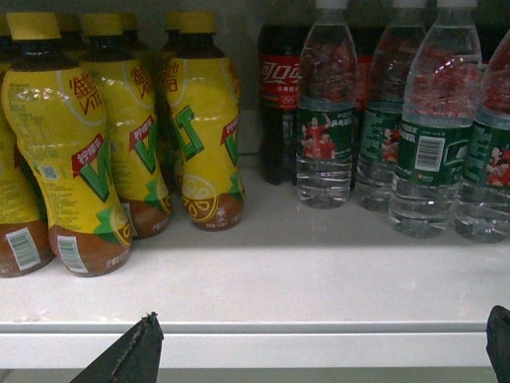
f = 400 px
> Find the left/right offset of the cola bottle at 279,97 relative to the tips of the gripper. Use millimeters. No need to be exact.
13 mm left
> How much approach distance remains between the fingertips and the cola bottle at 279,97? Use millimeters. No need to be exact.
405 mm
